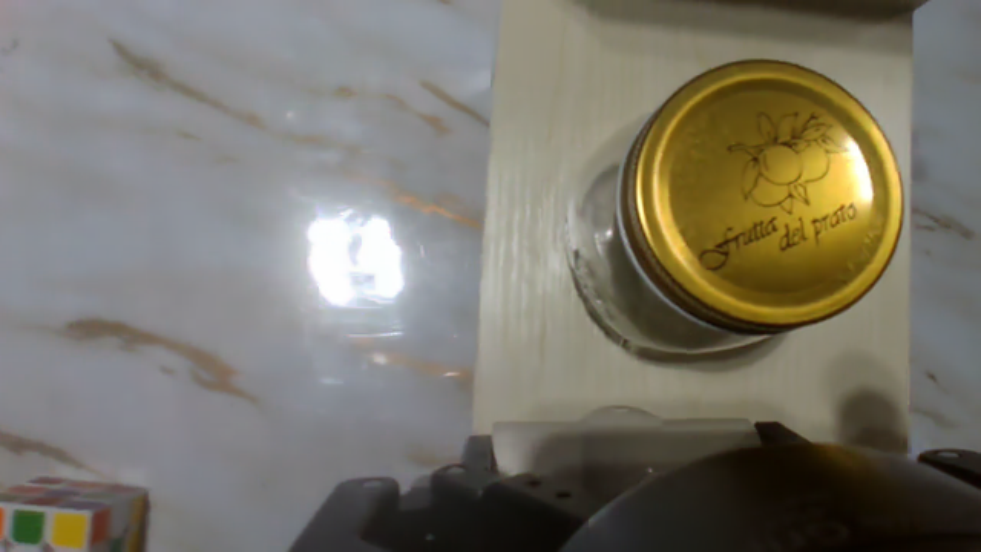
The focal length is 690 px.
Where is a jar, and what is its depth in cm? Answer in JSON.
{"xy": [733, 223], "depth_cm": 17.5}
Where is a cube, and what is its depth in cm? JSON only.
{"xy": [63, 514], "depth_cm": 31.5}
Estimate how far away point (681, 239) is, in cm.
17.5
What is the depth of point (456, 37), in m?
0.41
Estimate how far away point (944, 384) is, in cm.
40.8
